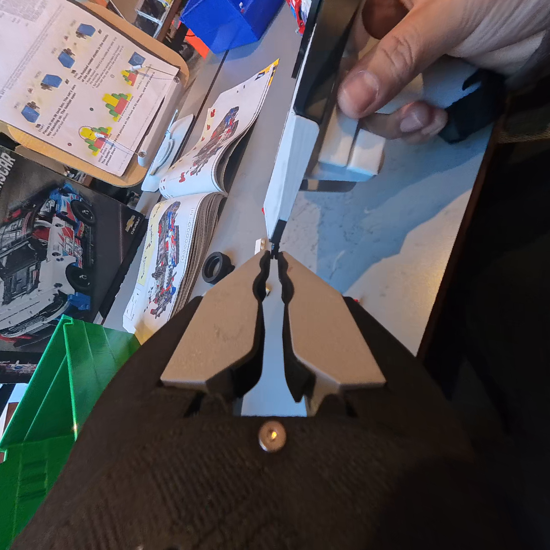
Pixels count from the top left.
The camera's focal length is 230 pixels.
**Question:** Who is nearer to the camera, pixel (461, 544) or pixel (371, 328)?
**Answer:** pixel (461, 544)

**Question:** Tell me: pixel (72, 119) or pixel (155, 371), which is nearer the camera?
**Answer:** pixel (155, 371)

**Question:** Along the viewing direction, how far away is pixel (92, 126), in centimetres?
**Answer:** 46.6 centimetres

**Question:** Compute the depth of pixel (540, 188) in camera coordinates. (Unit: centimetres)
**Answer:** 19.9 centimetres

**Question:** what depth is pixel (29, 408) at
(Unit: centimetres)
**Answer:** 34.0 centimetres

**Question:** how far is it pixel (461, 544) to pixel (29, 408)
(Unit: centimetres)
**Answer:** 51.9 centimetres

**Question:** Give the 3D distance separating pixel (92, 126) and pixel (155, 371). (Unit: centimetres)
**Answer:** 61.5 centimetres

